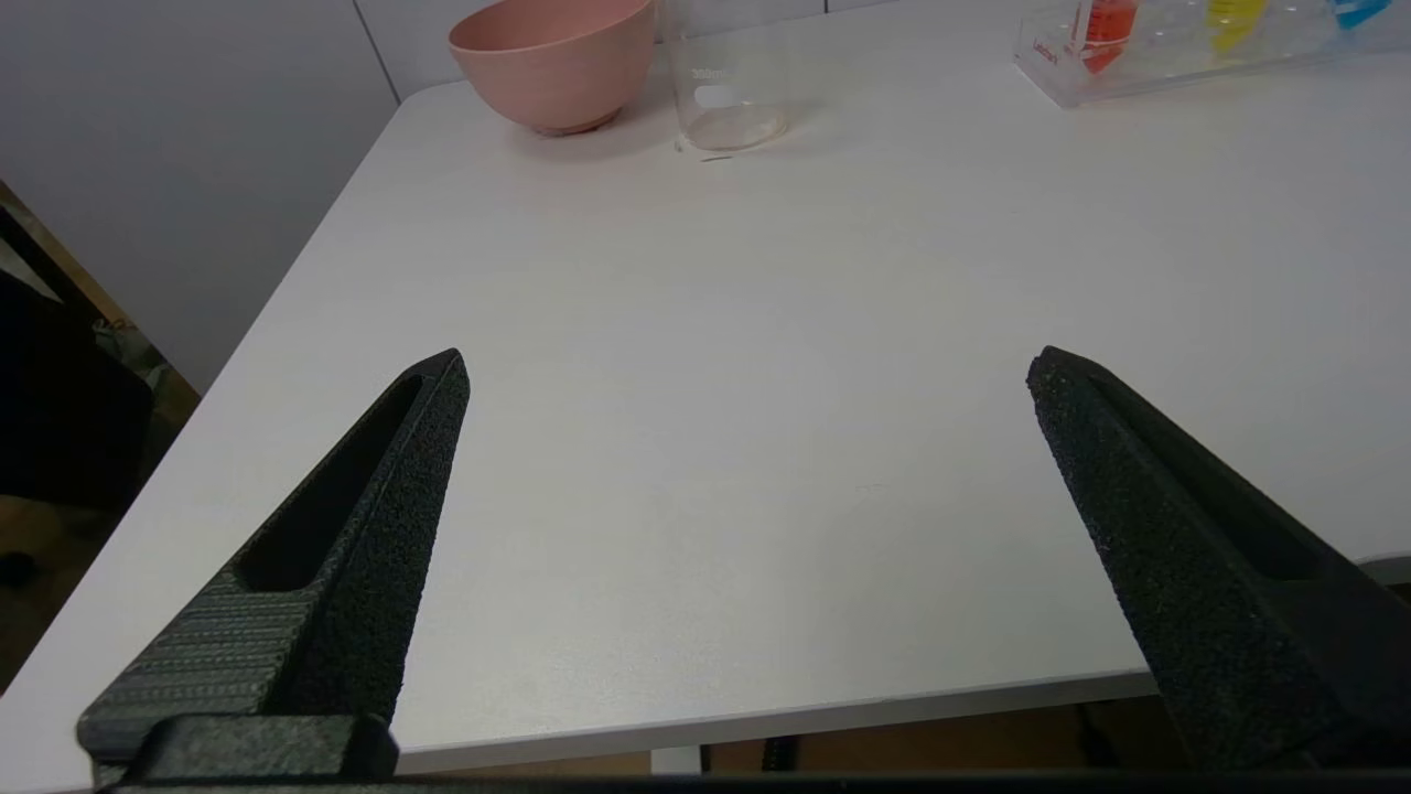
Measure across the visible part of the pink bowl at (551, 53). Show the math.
Actual size ≈ 12.6 cm
Edges: (461, 67), (648, 67)
Apparent size = 648 - 461 = 187 px
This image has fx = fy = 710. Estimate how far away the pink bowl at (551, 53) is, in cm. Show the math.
Depth = focal length · actual size / apparent size = 710 · 12.6 / 187 = 47.8 cm
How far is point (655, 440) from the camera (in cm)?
29.5
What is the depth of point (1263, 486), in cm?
23.5
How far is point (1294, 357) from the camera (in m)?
0.269
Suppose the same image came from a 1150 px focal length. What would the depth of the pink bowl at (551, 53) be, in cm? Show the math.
Depth = focal length · actual size / apparent size = 1150 · 12.6 / 187 = 77.5 cm
